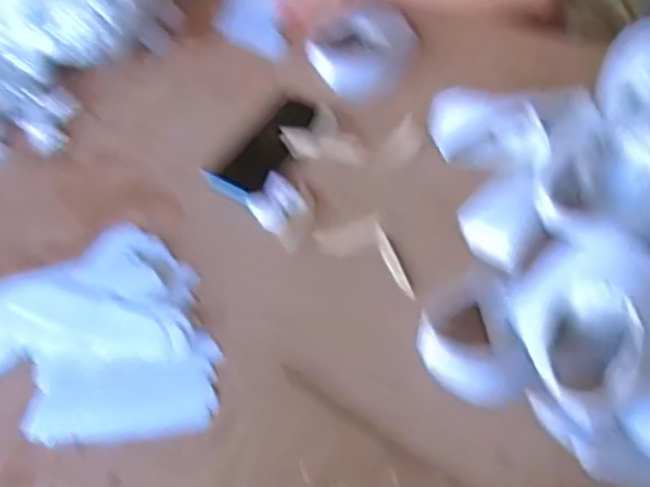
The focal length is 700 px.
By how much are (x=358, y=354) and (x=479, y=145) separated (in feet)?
0.851

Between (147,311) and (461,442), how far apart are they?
0.317 metres

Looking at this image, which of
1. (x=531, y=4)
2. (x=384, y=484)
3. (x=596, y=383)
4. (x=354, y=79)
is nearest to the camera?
(x=596, y=383)

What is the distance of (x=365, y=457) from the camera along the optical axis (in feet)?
2.014

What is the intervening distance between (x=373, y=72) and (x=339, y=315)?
311mm

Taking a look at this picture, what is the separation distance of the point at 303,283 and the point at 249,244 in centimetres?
7.3

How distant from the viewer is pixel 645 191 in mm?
589

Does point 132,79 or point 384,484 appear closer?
point 384,484

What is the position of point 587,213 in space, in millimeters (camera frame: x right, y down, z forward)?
(226, -26, 602)

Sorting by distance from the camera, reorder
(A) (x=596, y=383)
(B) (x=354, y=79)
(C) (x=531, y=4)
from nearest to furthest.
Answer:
1. (A) (x=596, y=383)
2. (B) (x=354, y=79)
3. (C) (x=531, y=4)

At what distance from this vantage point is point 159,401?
64.8 centimetres

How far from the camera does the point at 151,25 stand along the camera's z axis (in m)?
0.861

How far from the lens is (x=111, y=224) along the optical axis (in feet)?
2.483

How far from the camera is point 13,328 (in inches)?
26.96

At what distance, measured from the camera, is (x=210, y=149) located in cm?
79.4

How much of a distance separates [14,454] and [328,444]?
28.2cm

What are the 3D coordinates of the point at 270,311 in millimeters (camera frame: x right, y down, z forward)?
(-54, 67, 698)

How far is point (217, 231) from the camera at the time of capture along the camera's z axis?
0.746m

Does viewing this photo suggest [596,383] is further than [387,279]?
No

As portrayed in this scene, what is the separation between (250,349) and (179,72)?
37.3cm

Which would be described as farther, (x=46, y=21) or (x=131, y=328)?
(x=46, y=21)

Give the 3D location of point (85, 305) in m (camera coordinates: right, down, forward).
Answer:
(-0.231, 0.060, 0.684)

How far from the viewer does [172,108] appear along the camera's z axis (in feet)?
2.719
